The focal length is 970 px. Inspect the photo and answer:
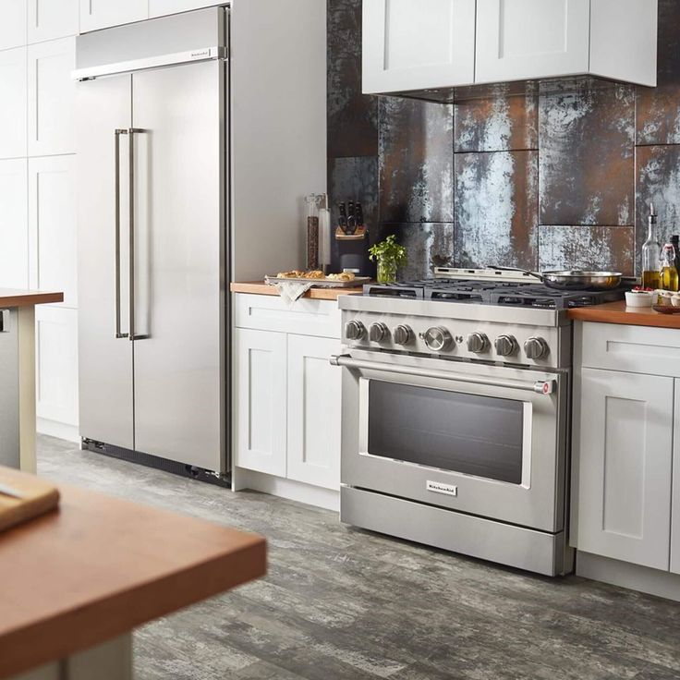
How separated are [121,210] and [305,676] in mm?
2667

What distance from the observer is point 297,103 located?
441cm

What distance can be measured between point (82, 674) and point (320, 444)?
2.84 m

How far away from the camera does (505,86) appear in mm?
3623

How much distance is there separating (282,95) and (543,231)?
1.34m

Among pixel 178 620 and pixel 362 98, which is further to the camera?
pixel 362 98

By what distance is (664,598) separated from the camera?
3.06m

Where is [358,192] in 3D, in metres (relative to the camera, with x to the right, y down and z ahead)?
(0.09, -0.68, 4.47)

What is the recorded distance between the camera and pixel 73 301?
16.3 ft

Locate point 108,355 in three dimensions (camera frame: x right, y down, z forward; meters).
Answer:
(-1.12, 0.07, 4.69)

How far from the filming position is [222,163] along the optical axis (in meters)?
4.11

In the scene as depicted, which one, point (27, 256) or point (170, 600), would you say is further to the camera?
point (27, 256)

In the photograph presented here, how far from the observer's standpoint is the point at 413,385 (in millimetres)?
3455

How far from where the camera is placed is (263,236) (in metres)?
4.29

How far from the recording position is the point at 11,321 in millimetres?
3262

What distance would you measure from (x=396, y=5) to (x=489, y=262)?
108 centimetres

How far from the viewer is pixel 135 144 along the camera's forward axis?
4.43m

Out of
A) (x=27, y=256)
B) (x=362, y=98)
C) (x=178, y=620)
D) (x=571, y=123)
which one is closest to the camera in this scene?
(x=178, y=620)

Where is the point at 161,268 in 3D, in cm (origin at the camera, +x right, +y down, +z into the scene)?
(-80, -32, 437)

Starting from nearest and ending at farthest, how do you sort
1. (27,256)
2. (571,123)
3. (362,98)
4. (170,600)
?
(170,600) < (571,123) < (362,98) < (27,256)

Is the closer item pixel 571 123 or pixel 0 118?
pixel 571 123

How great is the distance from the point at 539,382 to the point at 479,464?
1.32 ft

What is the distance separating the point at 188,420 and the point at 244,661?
1861 mm
